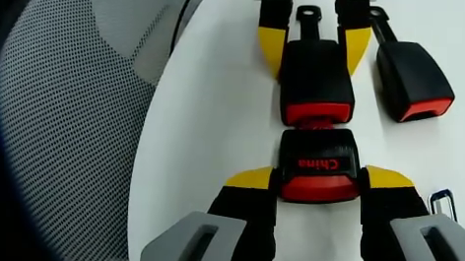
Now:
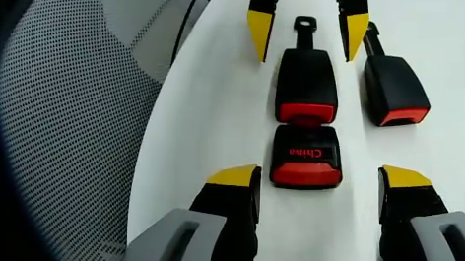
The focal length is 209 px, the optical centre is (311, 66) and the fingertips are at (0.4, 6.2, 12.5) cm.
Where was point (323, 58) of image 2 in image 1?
[332, 49]
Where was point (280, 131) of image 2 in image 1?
[286, 137]
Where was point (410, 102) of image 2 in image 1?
[432, 93]
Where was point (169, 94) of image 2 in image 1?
[167, 96]
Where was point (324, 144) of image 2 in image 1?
[339, 151]
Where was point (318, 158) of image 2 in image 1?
[334, 170]
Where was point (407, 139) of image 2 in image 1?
[429, 133]
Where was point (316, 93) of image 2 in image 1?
[328, 90]
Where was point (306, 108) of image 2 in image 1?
[317, 108]
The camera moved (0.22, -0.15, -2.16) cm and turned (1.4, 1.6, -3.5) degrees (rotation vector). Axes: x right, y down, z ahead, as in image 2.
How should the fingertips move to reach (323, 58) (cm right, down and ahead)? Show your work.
Same point in image 1: (332, 49)
Lens distortion: small
Corrected for the turn = (332, 49) rotated by (-1.4, -1.6, 3.5) degrees = (327, 55)
Shift in x = 327 − 323 = 4 px, too small to triangulate
Depth ≈ 19.7 cm
Right of the camera = (x − centre x) × depth / focal length = (323 − 311) × 19.7 / 209 = 1.1 cm
Down from the camera = (y − centre y) × depth / focal length = (58 − 66) × 19.7 / 209 = -0.8 cm
Offset = (right, down, depth) − fingertips = (1.1, -0.8, 19.7) − (0.4, 6.2, 12.5) = (0.7, -7.0, 7.2) cm
Between the fingers? no
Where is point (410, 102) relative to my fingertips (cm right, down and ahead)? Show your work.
Same point in image 1: (432, 93)
Lens distortion: too large to triangulate
Depth ≈ 16.6 cm
Right of the camera ≈ 8.6 cm
Down from the camera ≈ 3.2 cm
Offset = (right, down, depth) − fingertips = (8.6, 3.2, 16.6) − (0.4, 6.2, 12.5) = (8.2, -3.0, 4.1) cm
Between the fingers? no
